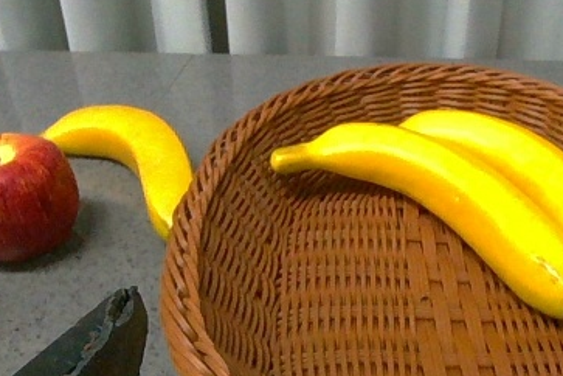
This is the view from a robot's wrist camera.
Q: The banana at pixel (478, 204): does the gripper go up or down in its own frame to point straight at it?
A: Down
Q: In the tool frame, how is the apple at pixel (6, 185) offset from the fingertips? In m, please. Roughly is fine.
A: Left 0.18 m, down 0.10 m and forward 0.20 m
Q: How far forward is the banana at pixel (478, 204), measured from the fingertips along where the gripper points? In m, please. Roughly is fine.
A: 0.20 m
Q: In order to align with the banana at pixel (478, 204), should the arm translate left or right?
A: Right
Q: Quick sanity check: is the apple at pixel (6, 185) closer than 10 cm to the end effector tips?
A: No
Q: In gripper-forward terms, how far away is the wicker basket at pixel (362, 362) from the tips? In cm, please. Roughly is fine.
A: 12 cm
